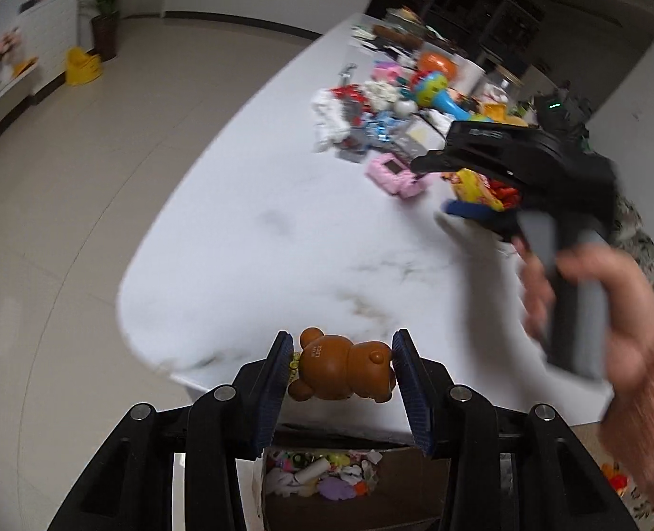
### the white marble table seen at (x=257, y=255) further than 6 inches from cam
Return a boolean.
True

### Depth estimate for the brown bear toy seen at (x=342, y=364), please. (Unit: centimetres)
The camera is 10.8 centimetres from the brown bear toy seen at (x=342, y=364).

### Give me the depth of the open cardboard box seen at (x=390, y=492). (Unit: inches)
That's 25.0 inches.

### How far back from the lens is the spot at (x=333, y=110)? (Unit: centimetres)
The camera is 33.1 centimetres from the spot at (x=333, y=110).

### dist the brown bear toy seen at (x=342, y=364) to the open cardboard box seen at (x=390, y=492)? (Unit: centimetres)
I get 82.4 centimetres.

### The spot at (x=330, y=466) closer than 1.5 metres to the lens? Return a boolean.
True

